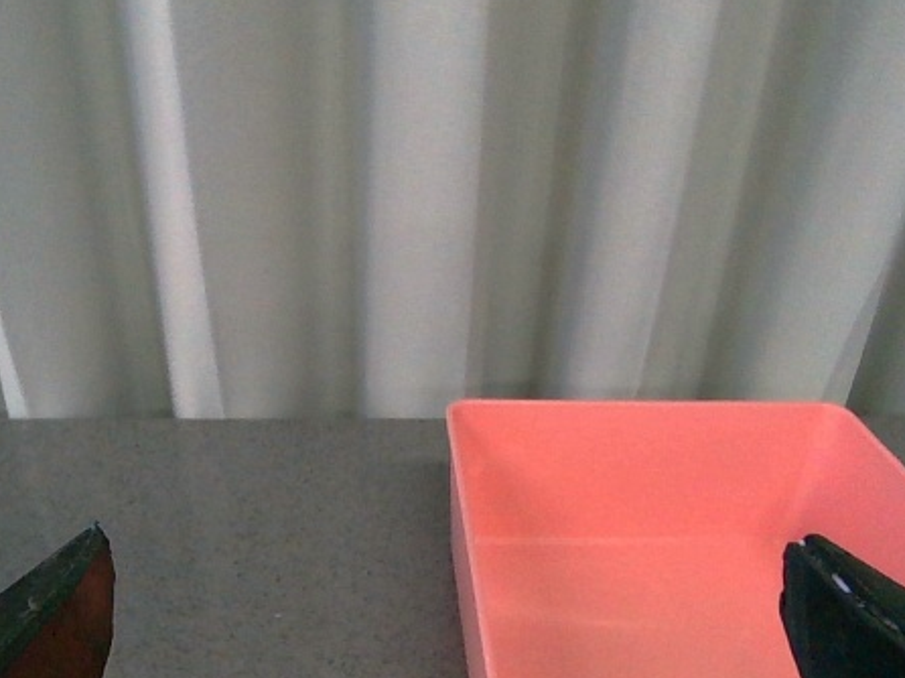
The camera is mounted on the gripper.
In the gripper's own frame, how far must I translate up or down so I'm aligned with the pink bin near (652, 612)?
down by 29.5 centimetres
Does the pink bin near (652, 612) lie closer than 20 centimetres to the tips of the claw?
no
